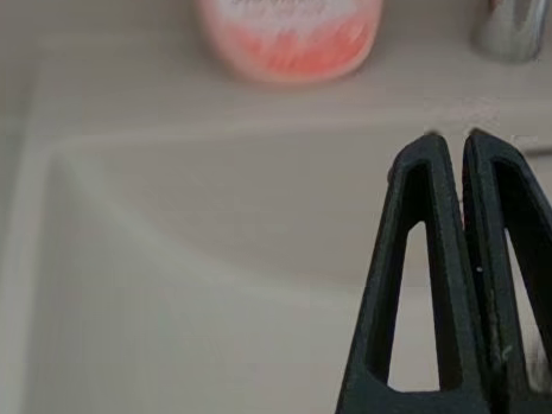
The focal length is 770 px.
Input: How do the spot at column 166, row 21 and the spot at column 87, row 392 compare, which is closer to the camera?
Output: the spot at column 87, row 392
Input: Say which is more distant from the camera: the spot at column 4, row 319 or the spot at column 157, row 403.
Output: the spot at column 157, row 403
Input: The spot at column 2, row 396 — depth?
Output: 29.5 centimetres
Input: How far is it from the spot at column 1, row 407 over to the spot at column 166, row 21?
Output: 30.6 centimetres
